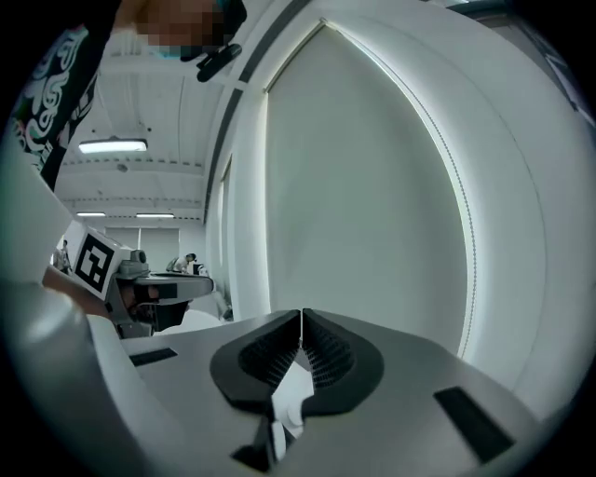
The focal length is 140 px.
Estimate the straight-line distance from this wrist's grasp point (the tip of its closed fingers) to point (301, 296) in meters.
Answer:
0.541

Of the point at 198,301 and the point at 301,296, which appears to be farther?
the point at 198,301

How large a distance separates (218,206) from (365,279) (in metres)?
2.869

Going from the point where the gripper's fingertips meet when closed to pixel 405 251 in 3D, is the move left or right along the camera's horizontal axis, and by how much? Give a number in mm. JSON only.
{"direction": "right", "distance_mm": 259}

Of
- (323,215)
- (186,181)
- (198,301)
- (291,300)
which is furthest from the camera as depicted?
(186,181)

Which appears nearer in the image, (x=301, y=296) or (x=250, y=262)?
(x=301, y=296)

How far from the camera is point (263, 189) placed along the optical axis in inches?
35.78

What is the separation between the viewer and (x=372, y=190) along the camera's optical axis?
0.350m

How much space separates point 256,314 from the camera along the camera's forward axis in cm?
77.1

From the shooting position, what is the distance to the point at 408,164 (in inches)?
10.51

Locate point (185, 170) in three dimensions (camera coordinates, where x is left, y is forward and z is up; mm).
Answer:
(2444, 2371, 1481)

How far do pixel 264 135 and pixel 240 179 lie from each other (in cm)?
47.5

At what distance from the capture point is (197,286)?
15.8 centimetres

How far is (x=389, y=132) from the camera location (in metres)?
0.290

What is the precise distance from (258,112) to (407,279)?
1.524m

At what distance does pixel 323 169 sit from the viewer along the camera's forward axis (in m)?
0.493

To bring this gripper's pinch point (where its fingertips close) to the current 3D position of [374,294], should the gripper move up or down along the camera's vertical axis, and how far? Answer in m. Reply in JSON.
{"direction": "down", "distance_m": 0.103}

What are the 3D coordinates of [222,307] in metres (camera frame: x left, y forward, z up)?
(1.009, 1.601, -0.909)

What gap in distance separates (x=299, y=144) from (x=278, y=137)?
0.278 metres

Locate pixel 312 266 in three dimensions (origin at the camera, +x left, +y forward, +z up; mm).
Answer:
(-53, 549, -112)

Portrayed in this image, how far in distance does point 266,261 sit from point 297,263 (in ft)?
1.008

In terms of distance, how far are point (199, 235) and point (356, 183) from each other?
22.731 ft

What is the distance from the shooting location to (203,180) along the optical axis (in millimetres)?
2763

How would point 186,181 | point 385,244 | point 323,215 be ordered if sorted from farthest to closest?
point 186,181
point 323,215
point 385,244

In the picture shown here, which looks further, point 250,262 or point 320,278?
point 250,262

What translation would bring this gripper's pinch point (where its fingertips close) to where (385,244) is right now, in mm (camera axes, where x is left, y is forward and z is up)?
(-227, 221, 38)

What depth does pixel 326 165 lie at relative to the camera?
479 mm
